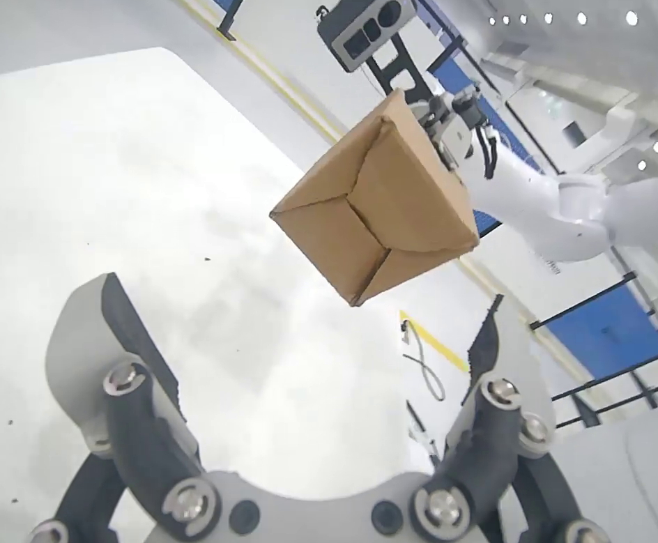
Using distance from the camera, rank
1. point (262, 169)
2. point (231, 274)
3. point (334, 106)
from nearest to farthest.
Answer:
point (231, 274) → point (262, 169) → point (334, 106)

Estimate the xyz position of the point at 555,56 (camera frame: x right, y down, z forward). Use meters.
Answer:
(3.481, -3.305, 5.044)

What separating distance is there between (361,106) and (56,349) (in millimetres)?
3120

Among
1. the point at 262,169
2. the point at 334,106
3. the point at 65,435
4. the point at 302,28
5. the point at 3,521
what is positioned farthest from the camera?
the point at 334,106

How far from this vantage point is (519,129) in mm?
2950

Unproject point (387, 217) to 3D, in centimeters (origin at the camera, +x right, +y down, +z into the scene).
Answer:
(3.0, -2.8, 17.7)

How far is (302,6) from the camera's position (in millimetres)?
2494

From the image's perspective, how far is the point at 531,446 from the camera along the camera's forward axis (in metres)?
0.072

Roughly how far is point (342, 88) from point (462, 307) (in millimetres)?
2066

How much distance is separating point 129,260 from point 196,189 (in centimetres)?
15.1

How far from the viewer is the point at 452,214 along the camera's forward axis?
164mm

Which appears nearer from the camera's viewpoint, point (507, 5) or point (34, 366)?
point (34, 366)

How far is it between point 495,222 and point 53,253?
364.7 cm

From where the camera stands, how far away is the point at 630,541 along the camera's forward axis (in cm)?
29.3

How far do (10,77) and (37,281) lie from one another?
0.763ft

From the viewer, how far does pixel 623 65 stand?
4.583 m

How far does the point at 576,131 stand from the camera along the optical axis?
472.6cm

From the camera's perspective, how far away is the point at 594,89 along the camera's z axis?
4.694 metres

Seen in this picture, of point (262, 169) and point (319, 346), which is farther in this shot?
point (262, 169)

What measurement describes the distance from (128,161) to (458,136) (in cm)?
33.1

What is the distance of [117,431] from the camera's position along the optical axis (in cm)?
6.4

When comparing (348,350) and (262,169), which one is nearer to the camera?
(348,350)

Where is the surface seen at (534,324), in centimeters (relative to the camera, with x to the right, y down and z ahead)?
(240.6, 61.7, 387.2)
